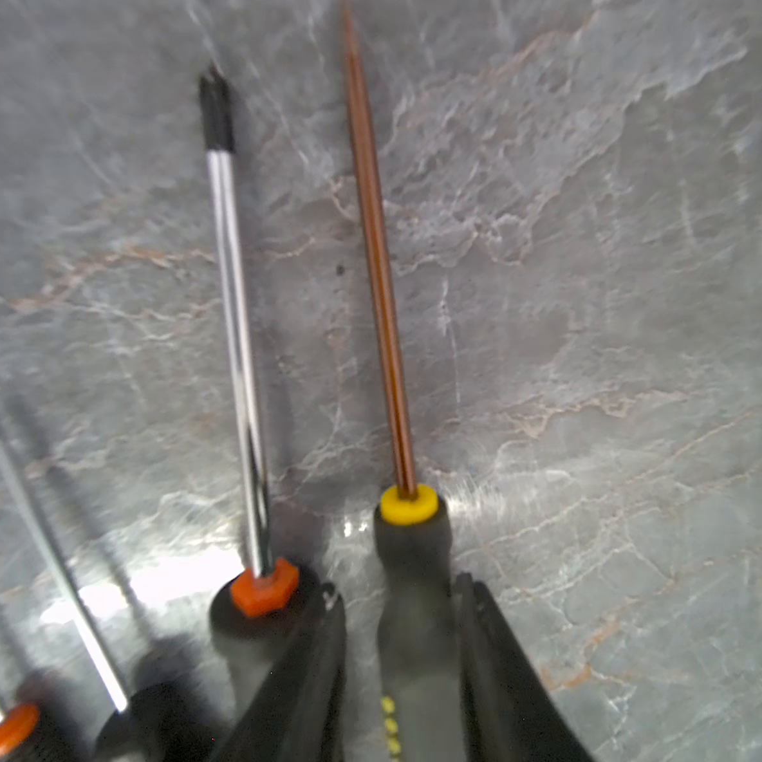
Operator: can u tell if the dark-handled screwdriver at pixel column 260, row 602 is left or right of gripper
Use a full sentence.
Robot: To bring the tool in line with the dark-handled screwdriver at pixel column 260, row 602, nudge it left.
